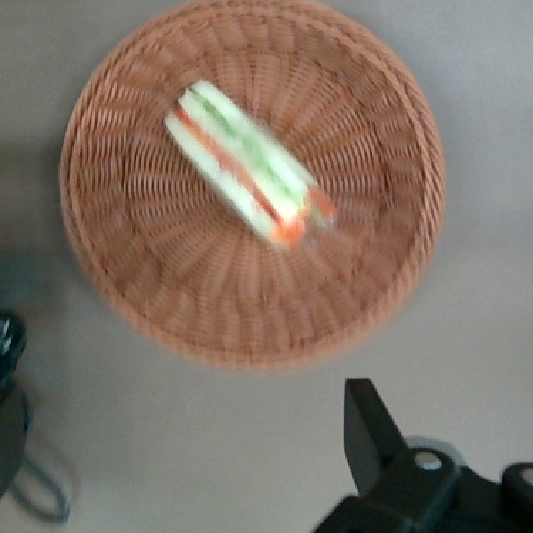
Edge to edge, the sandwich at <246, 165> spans 0.054 meters.
